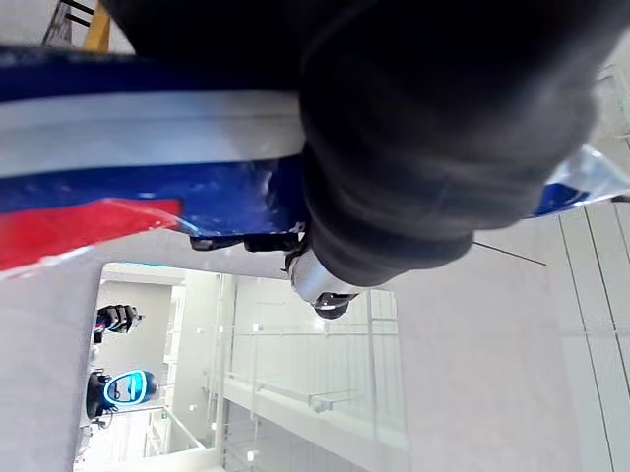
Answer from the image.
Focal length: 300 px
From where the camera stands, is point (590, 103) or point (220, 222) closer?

point (590, 103)

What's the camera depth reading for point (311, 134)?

5.7 centimetres

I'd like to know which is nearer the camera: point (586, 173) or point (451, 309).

point (586, 173)

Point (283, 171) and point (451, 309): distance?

85.5 centimetres

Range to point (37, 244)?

6.8 centimetres

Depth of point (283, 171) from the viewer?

7.9 centimetres

